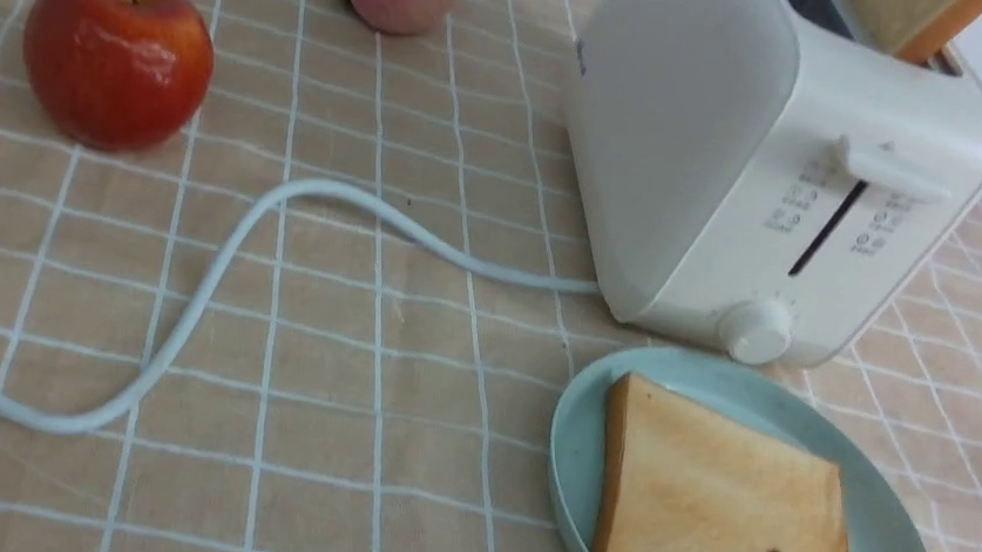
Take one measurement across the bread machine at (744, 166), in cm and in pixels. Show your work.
True span ~ 17.0 cm
Opposite edges: (640, 326), (848, 9)
Apparent span = sqrt((848 - 640)**2 + (326 - 9)**2) = 379 px
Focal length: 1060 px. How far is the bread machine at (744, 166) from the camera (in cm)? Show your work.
Depth = focal length * true span / apparent span = 1060 * 17.0 / 379 = 47.5 cm
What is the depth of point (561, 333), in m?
0.52
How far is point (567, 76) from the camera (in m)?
0.61
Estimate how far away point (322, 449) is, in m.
0.42
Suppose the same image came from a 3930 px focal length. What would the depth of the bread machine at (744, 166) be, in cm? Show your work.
Depth = focal length * true span / apparent span = 3930 * 17.0 / 379 = 176.3 cm
